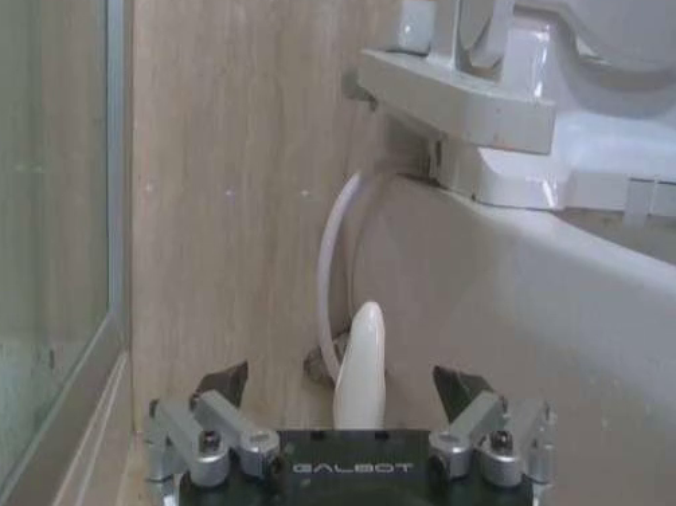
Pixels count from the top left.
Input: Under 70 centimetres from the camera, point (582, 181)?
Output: Yes
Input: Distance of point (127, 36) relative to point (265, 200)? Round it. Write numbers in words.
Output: Twenty-eight centimetres
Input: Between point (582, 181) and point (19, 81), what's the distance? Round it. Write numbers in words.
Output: Fifty-seven centimetres
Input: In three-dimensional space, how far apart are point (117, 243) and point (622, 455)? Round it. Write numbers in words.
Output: Sixty-six centimetres
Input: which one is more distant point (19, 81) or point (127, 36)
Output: Point (127, 36)
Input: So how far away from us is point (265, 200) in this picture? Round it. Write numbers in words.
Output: Seventy-two centimetres
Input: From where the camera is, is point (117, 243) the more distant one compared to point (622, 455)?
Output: Yes
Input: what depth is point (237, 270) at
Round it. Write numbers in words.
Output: Seventy-two centimetres
